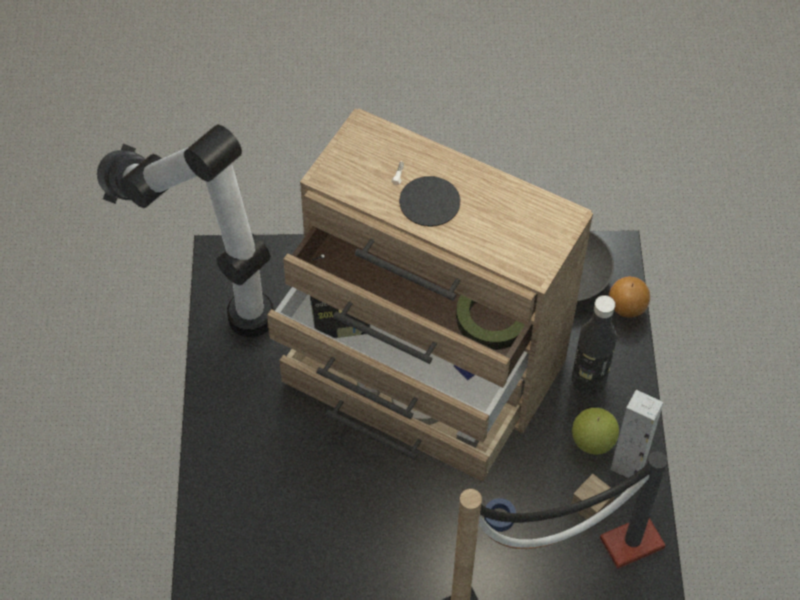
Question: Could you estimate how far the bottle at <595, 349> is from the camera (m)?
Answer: Roughly 2.55 meters

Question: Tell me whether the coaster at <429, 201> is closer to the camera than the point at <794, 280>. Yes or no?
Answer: Yes

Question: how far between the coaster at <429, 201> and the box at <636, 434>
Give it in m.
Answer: Roughly 0.49 meters

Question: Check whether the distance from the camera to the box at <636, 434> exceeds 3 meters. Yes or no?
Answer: No

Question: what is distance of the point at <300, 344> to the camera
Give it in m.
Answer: Roughly 2.48 meters

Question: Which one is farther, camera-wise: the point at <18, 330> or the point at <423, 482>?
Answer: The point at <18, 330>

